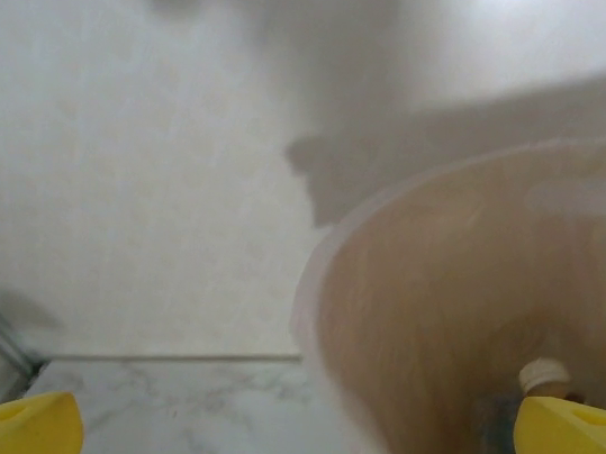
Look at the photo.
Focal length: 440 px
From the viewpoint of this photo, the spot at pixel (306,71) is 14.7 in away.
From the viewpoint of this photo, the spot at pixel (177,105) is 16.4 in away.
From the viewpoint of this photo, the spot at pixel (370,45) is 13.8 in away.
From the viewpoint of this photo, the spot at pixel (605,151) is 11.5 in away.
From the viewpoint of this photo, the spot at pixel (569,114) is 13.8 in away.
